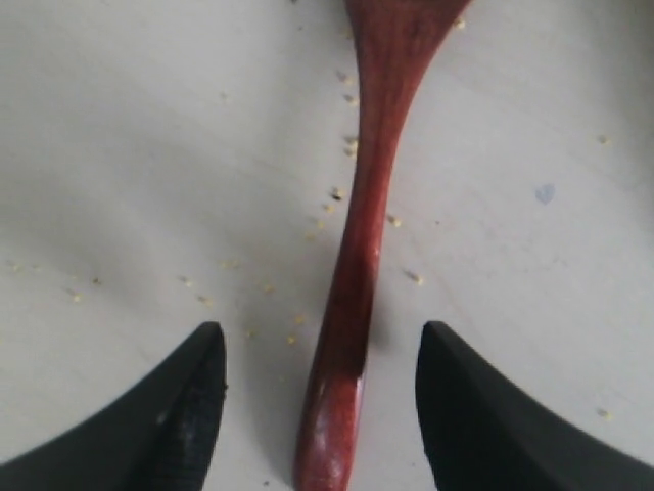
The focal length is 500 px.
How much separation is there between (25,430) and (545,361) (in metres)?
0.14

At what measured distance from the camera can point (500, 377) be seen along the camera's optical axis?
0.301ft

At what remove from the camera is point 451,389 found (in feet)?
0.31

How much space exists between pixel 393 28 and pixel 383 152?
2.8 cm

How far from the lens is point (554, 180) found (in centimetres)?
12.2

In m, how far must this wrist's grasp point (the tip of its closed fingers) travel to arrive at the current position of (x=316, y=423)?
0.03

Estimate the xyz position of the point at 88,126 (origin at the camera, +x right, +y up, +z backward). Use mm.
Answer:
(-61, 25, -130)

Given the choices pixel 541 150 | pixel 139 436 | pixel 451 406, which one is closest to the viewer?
pixel 139 436

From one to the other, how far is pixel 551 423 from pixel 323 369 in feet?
0.21

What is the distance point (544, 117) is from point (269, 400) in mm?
101

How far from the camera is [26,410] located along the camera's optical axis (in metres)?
0.14

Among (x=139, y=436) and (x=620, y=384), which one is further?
(x=620, y=384)

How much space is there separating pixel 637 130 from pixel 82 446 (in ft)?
0.42

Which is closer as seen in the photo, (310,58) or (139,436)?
(139,436)

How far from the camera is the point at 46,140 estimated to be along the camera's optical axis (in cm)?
13.2

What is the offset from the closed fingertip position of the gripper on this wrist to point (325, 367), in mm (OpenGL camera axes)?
(1, -6, -11)

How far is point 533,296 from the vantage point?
0.417ft

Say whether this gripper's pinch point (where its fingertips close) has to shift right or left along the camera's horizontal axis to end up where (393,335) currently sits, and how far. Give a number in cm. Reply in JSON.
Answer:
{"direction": "right", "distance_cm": 1.9}

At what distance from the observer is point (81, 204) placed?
13.4 cm

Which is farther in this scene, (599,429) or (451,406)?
(599,429)

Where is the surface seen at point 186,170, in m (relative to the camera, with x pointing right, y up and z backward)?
(-0.036, 0.014, -0.130)

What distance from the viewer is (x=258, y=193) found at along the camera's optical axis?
12.9 centimetres

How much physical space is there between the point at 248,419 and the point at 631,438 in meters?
0.10

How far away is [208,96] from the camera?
127mm

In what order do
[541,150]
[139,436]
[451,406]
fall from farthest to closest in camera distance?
[541,150] → [451,406] → [139,436]

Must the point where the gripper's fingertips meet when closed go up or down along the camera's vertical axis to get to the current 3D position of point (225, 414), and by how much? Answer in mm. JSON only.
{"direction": "down", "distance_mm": 21}

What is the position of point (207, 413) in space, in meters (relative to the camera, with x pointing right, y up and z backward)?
(-0.024, -0.038, -0.103)
